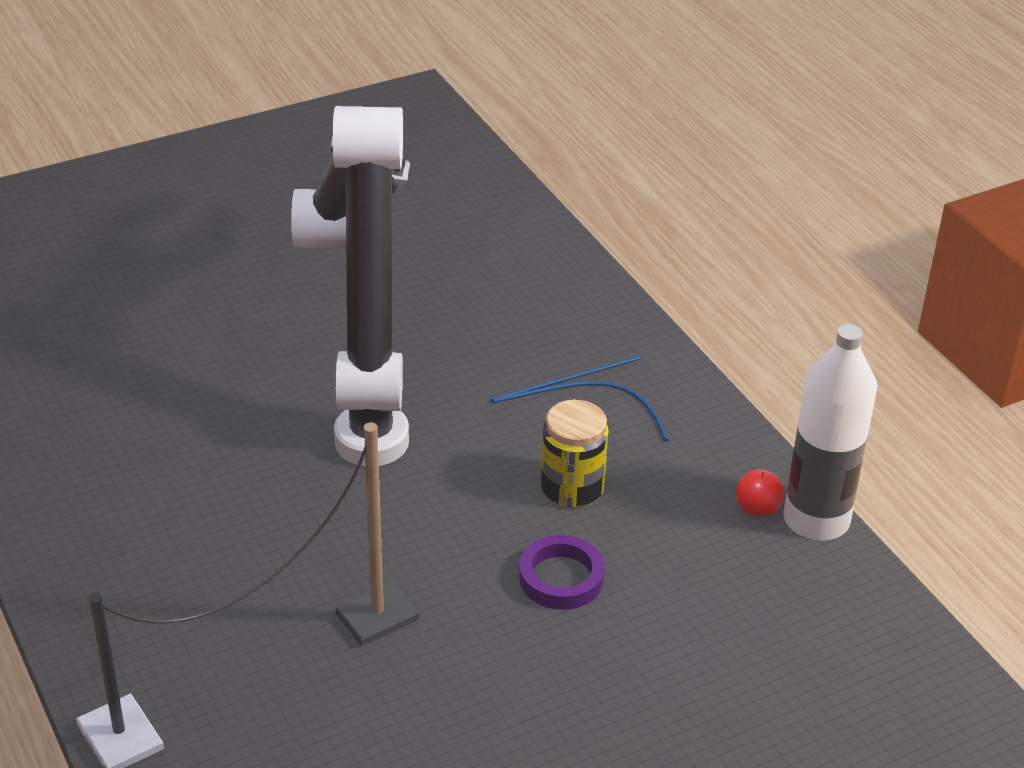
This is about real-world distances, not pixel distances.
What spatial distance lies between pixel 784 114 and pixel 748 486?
7.690 ft

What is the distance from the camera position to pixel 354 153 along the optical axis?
2.29 meters

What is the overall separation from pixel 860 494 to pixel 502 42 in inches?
71.76

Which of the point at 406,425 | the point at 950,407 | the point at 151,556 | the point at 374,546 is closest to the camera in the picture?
the point at 374,546

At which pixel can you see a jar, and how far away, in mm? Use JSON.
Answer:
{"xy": [574, 453], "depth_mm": 2352}

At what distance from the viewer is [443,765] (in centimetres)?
209.6

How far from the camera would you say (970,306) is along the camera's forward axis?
146.10 inches

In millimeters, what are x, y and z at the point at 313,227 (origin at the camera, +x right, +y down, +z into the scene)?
(-257, -203, 2386)

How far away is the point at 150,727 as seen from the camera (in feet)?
6.92

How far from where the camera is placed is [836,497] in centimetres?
233.7

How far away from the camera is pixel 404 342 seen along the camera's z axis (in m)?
2.68

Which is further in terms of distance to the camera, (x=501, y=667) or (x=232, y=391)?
(x=232, y=391)

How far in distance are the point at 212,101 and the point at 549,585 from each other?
2.58 metres

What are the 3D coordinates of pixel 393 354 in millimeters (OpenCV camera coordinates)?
(-156, -39, 2426)

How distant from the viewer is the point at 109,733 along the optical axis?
210.1 cm

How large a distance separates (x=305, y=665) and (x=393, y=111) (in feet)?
2.27

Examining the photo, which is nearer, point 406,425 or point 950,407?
point 406,425

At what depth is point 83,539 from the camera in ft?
7.73
